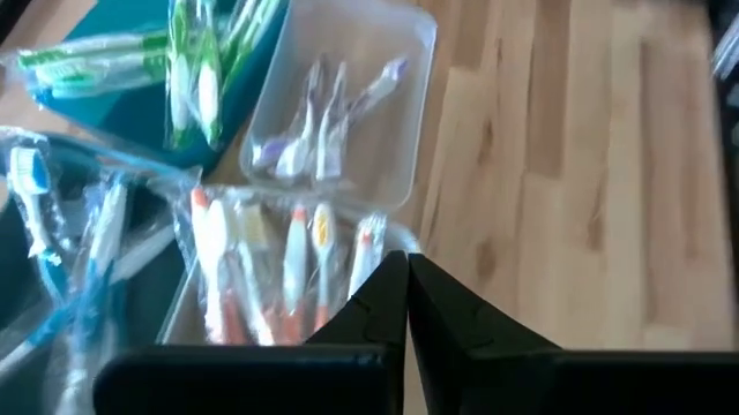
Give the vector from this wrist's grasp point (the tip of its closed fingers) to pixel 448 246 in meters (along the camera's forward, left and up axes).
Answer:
(0.225, -0.058, -0.013)

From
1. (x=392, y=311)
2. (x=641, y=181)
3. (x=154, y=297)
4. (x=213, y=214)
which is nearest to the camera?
(x=392, y=311)

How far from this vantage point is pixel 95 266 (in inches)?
9.39

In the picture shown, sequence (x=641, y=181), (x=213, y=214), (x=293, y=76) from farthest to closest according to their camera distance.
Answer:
(x=641, y=181)
(x=293, y=76)
(x=213, y=214)

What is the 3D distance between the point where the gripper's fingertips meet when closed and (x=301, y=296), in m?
0.136

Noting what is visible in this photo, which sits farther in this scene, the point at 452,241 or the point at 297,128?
the point at 452,241

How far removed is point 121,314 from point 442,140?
300 mm

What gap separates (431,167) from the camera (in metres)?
0.355

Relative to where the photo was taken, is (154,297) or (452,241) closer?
(154,297)

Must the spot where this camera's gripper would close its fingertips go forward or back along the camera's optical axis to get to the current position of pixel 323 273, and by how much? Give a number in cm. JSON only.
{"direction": "forward", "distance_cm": 12.7}

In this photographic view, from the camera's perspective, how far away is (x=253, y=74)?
0.307 m

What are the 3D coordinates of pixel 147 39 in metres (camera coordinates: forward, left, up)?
(0.287, 0.175, 0.133)

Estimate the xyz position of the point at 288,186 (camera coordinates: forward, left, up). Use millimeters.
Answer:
(249, 56, 16)

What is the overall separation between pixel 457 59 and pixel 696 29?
0.328 m

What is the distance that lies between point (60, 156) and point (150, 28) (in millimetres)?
128

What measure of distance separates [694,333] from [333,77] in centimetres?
41.3

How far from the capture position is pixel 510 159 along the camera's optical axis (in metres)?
0.370

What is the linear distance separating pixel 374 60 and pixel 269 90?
12.8cm

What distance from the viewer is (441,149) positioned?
36.2 centimetres

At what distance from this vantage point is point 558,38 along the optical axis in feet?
1.401

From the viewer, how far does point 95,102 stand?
0.869 ft

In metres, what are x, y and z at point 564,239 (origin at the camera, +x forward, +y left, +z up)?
(0.352, -0.182, -0.027)

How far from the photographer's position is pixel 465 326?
0.211ft

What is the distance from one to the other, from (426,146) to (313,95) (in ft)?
0.390

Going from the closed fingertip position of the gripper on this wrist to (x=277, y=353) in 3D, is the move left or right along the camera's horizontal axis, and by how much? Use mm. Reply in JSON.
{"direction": "left", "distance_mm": 19}

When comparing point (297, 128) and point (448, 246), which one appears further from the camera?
point (448, 246)

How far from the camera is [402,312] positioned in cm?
7.0
